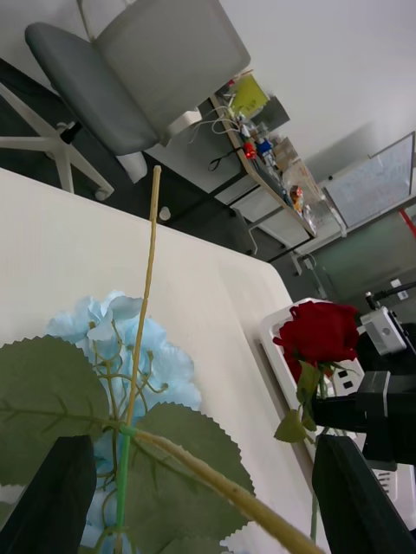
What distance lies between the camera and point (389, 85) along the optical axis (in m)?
2.656

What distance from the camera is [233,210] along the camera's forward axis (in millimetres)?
3601

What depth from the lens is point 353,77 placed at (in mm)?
2442

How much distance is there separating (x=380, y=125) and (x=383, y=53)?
88.1cm

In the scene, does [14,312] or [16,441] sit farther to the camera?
[14,312]

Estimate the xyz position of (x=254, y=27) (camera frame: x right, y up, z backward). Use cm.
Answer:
(26.4, 137.3, -184.0)

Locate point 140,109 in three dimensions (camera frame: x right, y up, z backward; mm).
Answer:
(-287, 739, -1484)

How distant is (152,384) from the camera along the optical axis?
0.250m

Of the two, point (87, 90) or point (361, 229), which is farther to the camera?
point (361, 229)

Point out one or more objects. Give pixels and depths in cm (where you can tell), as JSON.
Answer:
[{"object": "grey chair", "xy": [131, 78], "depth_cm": 143.4}, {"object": "held red flower", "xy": [321, 332]}]

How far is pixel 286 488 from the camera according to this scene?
46.3 cm

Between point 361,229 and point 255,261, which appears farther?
point 361,229

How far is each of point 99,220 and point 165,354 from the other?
21.2 centimetres

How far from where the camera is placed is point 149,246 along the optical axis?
0.470 m

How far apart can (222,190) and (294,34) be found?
3.394 ft

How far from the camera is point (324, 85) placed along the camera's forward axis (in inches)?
95.33

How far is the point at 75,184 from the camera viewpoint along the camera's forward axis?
1598mm

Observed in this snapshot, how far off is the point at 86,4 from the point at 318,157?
252.0cm
